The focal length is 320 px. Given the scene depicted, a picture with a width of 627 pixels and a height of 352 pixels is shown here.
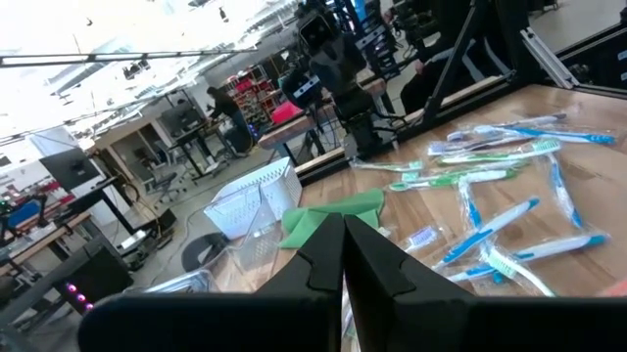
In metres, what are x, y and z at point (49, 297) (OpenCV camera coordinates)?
(-2.604, 1.168, 3.072)

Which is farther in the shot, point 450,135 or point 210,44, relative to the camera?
point 210,44

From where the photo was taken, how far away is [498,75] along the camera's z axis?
75.2 cm

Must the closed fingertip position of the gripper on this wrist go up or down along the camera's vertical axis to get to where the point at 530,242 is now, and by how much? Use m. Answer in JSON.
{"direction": "down", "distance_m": 0.046}

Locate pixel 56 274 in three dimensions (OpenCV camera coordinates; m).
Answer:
(-2.465, 0.911, 2.984)

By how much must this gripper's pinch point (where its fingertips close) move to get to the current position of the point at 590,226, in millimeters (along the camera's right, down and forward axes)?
(255, 27, 193)

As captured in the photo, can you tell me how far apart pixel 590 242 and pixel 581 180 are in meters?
0.111

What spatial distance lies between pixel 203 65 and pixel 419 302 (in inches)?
227.76

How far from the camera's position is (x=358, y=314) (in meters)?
0.085

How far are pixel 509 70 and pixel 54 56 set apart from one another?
15.872ft

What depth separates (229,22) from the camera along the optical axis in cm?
503.5

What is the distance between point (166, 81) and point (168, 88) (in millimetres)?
113

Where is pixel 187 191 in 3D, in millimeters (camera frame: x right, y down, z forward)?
(-2253, 219, 5579)

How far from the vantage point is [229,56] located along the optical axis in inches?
205.32

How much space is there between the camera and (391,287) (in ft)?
0.200

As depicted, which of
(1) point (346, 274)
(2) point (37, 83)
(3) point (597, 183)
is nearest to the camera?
(1) point (346, 274)

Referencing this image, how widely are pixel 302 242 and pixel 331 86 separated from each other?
25.8 cm

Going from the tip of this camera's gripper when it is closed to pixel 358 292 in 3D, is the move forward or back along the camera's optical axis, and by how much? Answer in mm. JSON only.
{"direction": "back", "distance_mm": 25}

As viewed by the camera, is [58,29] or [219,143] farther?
[219,143]

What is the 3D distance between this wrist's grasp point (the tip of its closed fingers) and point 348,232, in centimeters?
1.9

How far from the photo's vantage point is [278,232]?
63.9cm

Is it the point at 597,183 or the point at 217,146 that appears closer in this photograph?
the point at 597,183

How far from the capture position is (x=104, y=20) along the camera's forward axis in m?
4.229

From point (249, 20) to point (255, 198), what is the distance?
5.210 metres

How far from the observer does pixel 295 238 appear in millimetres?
548

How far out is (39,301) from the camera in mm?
3014

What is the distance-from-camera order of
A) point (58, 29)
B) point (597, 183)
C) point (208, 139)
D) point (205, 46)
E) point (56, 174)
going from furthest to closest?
point (208, 139) > point (205, 46) > point (58, 29) > point (56, 174) > point (597, 183)
